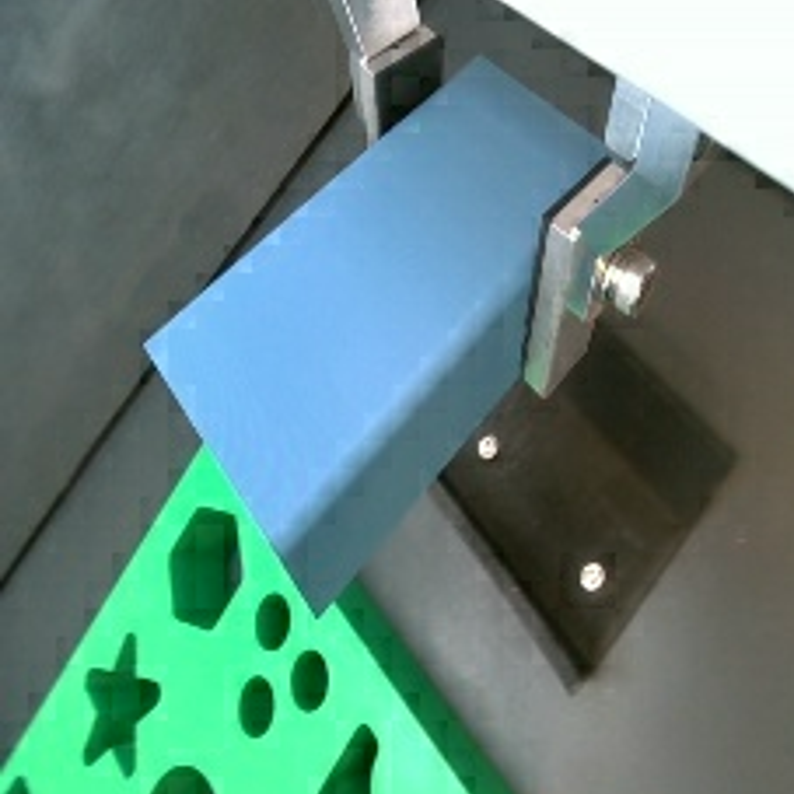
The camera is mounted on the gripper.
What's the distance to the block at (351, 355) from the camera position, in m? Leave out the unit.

0.117

